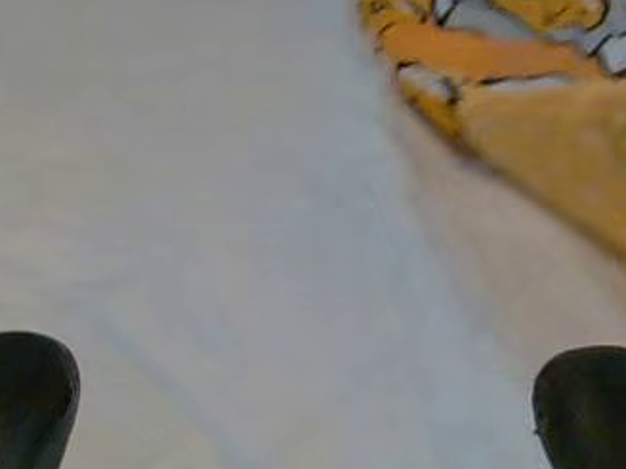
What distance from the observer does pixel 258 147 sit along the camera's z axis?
1.631ft

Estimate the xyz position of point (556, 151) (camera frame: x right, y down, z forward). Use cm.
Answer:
(12.7, -4.2, 42.0)

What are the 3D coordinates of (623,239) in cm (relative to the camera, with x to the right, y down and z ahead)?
(15.3, 0.3, 39.7)

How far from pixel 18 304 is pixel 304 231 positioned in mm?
154

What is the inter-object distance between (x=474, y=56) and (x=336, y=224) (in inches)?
9.03

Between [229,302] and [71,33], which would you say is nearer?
[229,302]

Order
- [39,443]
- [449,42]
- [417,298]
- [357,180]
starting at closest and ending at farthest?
[39,443], [417,298], [357,180], [449,42]

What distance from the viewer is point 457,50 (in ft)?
1.962

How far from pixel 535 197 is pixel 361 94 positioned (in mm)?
165

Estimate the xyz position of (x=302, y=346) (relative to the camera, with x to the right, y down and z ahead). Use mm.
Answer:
(-5, 51, 352)

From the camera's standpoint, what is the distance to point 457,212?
44.1 centimetres

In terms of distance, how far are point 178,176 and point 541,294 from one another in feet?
0.720

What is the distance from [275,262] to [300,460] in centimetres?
12.7

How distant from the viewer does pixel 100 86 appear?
0.565 metres

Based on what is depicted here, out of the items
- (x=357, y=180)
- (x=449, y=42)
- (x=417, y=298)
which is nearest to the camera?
(x=417, y=298)

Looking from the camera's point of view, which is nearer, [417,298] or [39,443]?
[39,443]

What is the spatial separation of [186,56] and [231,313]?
0.307m

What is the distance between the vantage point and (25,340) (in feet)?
0.318

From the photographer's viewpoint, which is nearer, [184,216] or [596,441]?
[596,441]

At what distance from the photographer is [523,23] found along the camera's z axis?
651mm

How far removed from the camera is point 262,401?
1.059ft

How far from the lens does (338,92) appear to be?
564 millimetres

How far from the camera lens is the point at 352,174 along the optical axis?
47.3 centimetres
